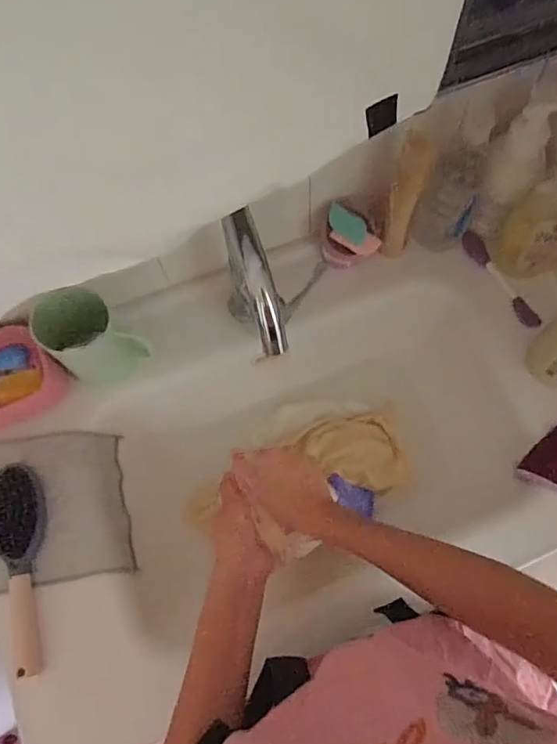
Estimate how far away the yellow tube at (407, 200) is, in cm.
61.6
